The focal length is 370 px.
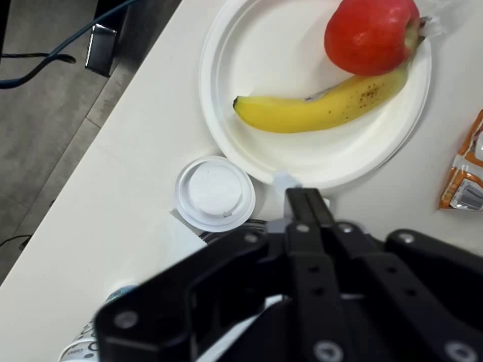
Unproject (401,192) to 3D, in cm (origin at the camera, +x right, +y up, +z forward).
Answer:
(18.2, -1.4, 42.5)

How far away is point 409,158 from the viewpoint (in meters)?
0.41

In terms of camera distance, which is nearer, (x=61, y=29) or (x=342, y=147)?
(x=342, y=147)

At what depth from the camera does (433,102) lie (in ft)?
1.27

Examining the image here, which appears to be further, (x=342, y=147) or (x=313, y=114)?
(x=342, y=147)

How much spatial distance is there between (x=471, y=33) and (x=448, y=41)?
0.84 inches

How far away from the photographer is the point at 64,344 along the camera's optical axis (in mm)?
528

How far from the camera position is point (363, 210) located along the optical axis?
43.4 centimetres

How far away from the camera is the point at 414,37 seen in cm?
31.3

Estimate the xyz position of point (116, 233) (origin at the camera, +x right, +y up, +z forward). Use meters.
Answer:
(-0.157, -0.067, 0.460)

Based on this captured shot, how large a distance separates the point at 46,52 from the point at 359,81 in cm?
123.3

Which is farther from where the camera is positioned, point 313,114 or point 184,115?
point 184,115

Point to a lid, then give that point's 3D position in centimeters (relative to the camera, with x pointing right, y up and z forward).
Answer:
[214,194], at (-3.1, -1.6, 43.3)

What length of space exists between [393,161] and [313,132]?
96mm

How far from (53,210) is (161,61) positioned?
0.759ft

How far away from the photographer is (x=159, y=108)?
40.0 cm

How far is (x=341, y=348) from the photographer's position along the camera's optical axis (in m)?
0.07

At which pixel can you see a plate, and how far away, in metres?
(272,150), 0.406 metres

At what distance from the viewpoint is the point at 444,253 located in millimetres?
115
